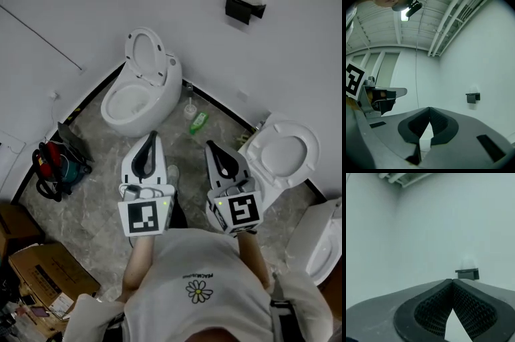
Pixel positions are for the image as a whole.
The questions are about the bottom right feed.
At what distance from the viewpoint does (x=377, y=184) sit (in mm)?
1266

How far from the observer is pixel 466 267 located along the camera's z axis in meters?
0.875

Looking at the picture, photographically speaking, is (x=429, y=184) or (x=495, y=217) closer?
(x=495, y=217)

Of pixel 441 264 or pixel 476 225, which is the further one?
pixel 441 264

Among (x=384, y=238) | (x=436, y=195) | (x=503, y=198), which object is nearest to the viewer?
(x=503, y=198)

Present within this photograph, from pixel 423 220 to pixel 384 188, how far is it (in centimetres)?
94.1

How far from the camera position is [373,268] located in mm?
1248

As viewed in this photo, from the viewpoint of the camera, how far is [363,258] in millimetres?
1150

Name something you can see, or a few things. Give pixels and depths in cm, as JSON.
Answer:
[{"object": "holder", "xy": [467, 273], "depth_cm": 76.5}]

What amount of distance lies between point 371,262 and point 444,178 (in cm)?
148.5

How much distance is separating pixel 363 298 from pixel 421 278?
2.300 ft

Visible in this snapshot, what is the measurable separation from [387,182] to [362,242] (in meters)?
1.122

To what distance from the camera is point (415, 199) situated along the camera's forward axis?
1362 millimetres

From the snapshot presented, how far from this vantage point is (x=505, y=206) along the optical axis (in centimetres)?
69.2

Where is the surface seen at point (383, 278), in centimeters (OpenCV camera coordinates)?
(-61.6, 28.9, 134.7)

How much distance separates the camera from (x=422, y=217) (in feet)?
4.034

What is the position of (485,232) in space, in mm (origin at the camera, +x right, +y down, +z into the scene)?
(484, -206, 801)

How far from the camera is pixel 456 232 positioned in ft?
3.129
